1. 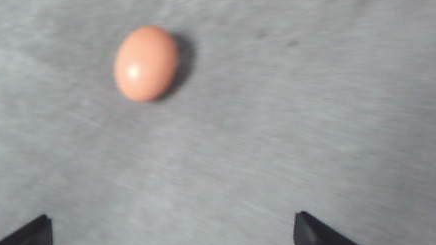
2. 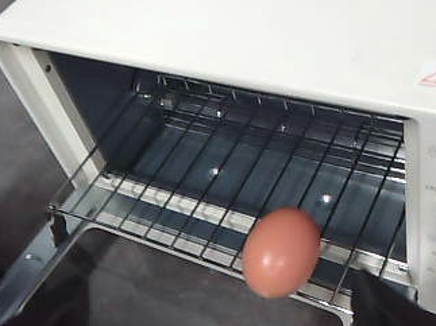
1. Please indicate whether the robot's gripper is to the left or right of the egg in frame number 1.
right
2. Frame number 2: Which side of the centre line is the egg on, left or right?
right
